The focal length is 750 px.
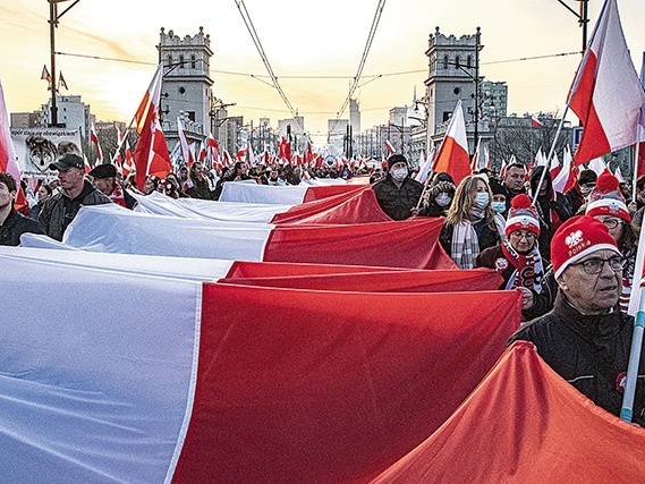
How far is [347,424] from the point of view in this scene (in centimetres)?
388

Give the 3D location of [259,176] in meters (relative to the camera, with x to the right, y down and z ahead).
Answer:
(-1.74, -1.81, 20.56)

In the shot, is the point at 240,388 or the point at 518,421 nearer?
the point at 518,421

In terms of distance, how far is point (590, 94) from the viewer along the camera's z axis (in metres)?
6.29

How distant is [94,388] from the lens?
3.97m

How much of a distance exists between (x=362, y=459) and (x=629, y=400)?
1362mm

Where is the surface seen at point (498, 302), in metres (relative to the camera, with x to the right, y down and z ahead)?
(1.03, 0.35, 4.36)

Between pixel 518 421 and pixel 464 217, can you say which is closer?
pixel 518 421

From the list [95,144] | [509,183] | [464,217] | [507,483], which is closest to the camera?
[507,483]

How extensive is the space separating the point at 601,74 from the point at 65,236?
17.0 feet

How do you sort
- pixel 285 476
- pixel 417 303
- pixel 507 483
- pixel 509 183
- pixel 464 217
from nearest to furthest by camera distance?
1. pixel 507 483
2. pixel 285 476
3. pixel 417 303
4. pixel 464 217
5. pixel 509 183

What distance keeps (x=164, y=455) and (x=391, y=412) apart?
3.90 ft

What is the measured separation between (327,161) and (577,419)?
46.4 meters

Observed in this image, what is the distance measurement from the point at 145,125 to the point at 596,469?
10628mm

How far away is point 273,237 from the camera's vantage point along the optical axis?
760 centimetres

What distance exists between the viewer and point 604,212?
17.2ft

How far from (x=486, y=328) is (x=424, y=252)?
3.06m

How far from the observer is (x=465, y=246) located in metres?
6.74

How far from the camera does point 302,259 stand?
749cm

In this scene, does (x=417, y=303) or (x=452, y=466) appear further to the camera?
(x=417, y=303)

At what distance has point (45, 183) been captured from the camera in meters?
13.4

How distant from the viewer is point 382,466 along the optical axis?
3.72m

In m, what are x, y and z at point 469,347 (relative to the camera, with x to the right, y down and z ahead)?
(0.83, 0.59, 4.21)
